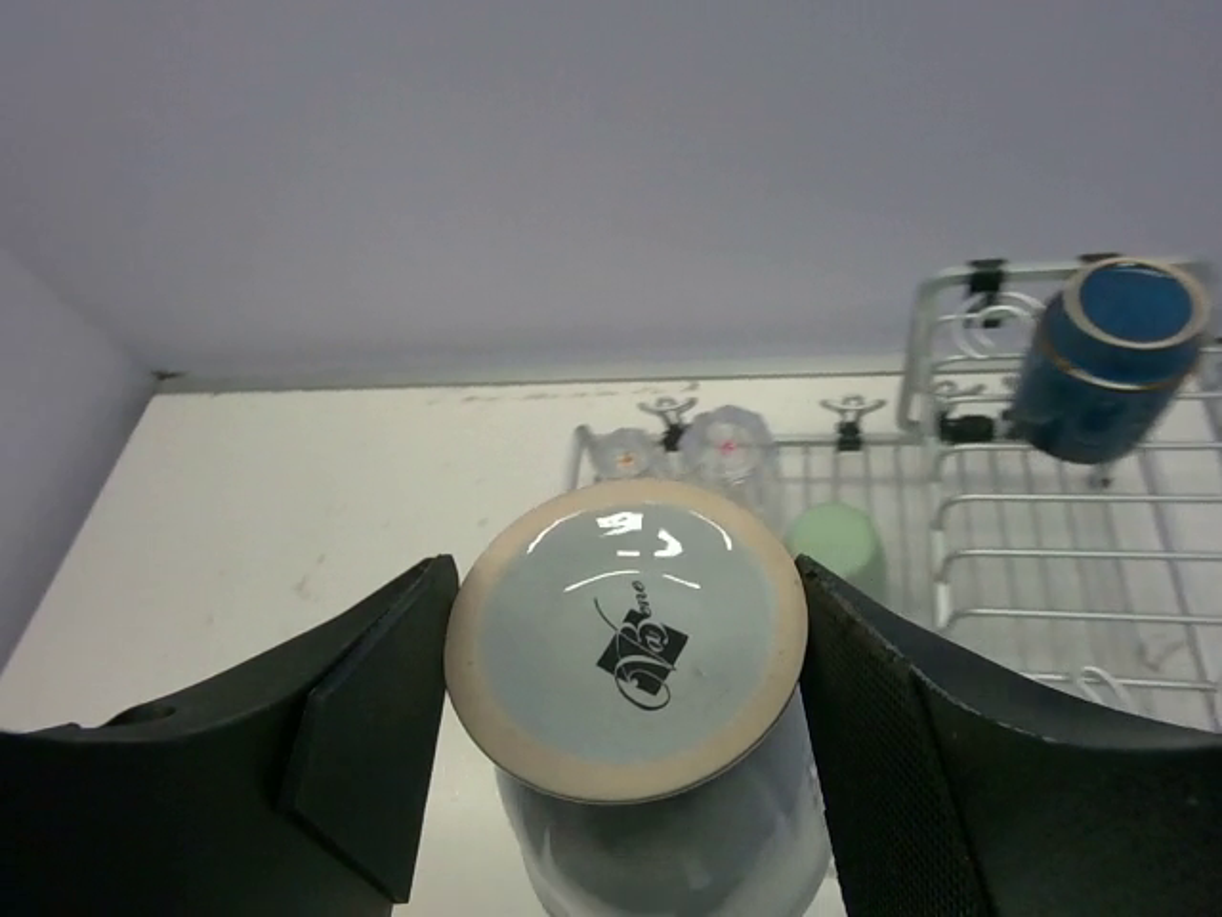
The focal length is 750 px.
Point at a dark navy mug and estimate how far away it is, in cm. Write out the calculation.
Pixel: (1104, 360)
Opposite edges: (1073, 463), (1146, 261)
Apparent span = √((1146 - 1073)² + (463 - 261)²) = 215 px
Physical span ≈ 9.4 cm
Depth = focal length · physical span / apparent span = 750 · 9.4 / 215 = 32.8 cm
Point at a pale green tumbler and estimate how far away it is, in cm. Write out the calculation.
Pixel: (837, 547)
Opposite edges: (796, 520), (884, 561)
Apparent span = √((884 - 796)² + (561 - 520)²) = 97 px
Physical span ≈ 5.8 cm
Depth = focal length · physical span / apparent span = 750 · 5.8 / 97 = 44.8 cm
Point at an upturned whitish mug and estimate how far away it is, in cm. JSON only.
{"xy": [627, 640], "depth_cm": 13.6}
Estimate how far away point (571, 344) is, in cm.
77.9
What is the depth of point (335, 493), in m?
0.757
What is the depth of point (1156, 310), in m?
0.305
